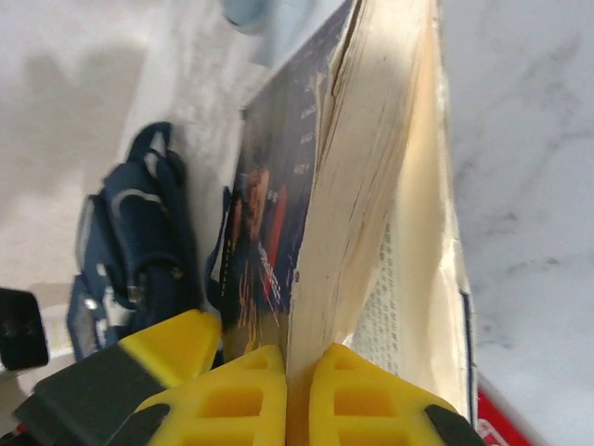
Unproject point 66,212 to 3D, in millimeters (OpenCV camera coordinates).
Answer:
(-410, -24, 645)

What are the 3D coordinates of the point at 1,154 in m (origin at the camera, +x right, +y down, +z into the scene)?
(-0.416, -0.100, 0.509)

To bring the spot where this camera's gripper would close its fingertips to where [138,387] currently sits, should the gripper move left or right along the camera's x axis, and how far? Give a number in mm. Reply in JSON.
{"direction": "left", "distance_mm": 62}

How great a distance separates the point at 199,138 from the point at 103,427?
28.7 cm

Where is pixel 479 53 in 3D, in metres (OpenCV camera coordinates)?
(0.082, -0.077, 0.162)

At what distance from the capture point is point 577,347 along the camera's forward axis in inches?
5.33

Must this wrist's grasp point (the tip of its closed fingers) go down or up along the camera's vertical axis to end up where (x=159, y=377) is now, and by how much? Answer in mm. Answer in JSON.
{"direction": "down", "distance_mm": 24}

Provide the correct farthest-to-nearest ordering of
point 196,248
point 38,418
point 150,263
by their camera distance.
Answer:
point 196,248 → point 150,263 → point 38,418

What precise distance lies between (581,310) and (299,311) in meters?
0.119

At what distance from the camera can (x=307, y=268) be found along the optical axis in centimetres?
8.1

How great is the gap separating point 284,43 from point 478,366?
0.238 metres

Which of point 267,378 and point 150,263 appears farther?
point 150,263

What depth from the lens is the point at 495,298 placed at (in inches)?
6.20

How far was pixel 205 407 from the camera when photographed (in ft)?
0.219

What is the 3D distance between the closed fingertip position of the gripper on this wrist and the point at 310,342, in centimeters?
1.5

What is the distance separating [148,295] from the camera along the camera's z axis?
0.987ft

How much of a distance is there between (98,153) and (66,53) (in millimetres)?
169

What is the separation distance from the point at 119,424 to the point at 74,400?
0.75 inches

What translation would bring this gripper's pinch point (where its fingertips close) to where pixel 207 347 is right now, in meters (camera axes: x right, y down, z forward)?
(-0.041, 0.018, 0.070)

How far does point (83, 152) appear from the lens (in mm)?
566

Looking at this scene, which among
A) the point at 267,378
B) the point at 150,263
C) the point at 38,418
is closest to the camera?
the point at 267,378

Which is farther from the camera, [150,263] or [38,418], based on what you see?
[150,263]

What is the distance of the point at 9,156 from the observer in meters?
0.517

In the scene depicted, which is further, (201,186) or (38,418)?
(201,186)

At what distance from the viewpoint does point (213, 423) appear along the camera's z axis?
0.059 meters

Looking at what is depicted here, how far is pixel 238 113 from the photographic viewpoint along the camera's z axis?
1.026 ft

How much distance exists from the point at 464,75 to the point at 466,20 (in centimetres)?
2.5
